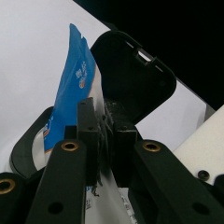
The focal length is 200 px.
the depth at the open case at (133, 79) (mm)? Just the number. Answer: 168
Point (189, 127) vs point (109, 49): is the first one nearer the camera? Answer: no
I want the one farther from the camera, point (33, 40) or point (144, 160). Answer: point (33, 40)
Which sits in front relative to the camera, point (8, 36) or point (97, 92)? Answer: point (97, 92)
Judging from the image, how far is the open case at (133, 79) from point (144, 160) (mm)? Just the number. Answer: 108
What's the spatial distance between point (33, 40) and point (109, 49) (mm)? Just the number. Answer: 202
